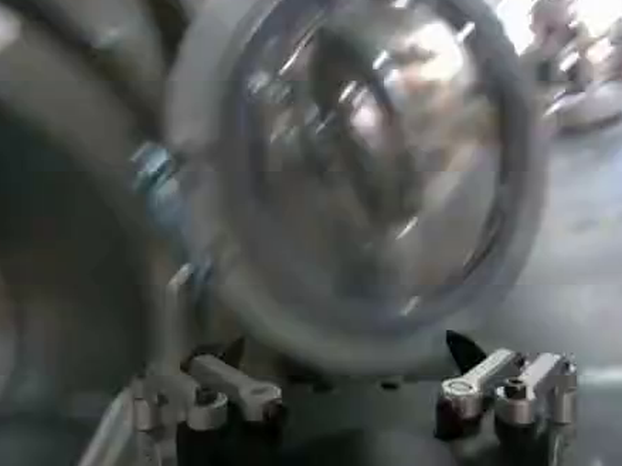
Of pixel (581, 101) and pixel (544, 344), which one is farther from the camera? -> pixel (581, 101)
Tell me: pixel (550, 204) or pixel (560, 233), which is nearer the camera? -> pixel (560, 233)
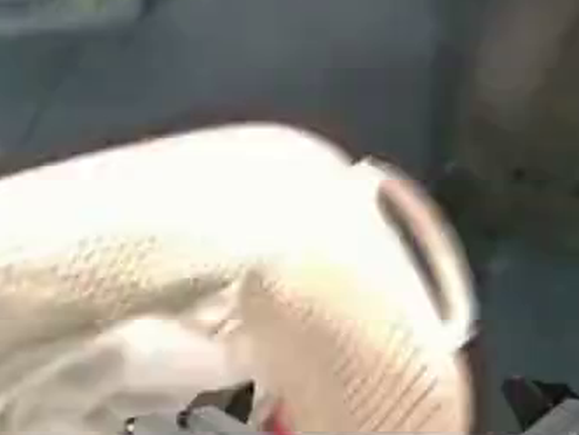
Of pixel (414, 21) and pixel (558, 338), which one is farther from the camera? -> pixel (414, 21)
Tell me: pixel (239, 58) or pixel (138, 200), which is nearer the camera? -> pixel (138, 200)
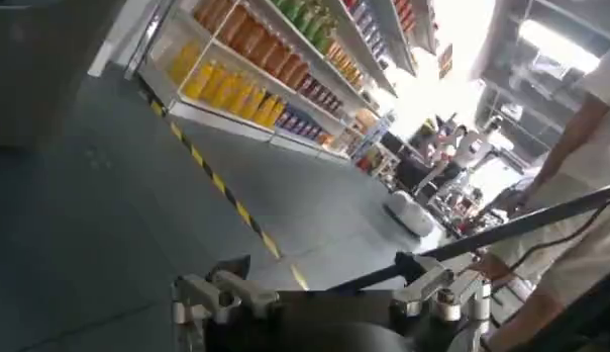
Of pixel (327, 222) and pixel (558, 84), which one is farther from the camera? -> pixel (558, 84)
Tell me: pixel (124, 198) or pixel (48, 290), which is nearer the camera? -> pixel (48, 290)
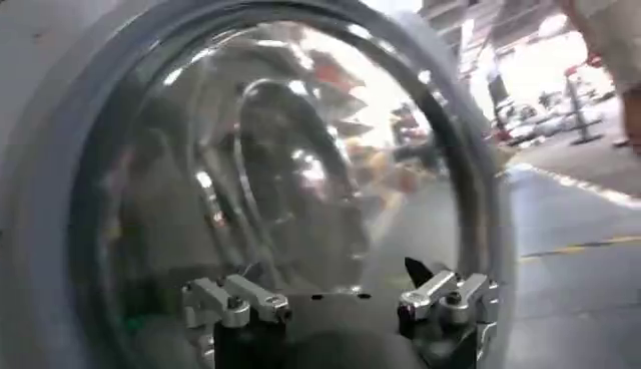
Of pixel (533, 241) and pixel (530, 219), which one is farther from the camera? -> pixel (530, 219)
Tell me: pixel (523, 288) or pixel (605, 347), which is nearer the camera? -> pixel (605, 347)
